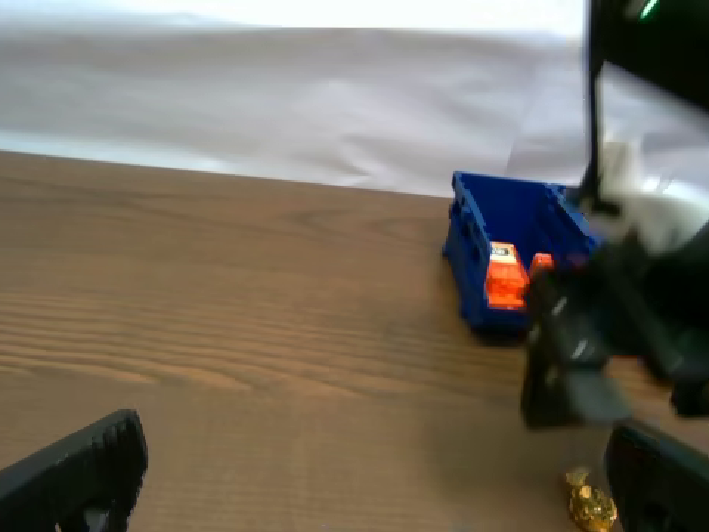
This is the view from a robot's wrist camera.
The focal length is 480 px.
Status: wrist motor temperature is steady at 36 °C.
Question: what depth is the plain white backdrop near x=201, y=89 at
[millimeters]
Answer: 580

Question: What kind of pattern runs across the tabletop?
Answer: A wood grain pattern

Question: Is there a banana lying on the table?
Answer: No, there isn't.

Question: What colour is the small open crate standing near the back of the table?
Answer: The crate is blue.

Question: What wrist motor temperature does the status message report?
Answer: The reported wrist motor temperature is 36 °C.

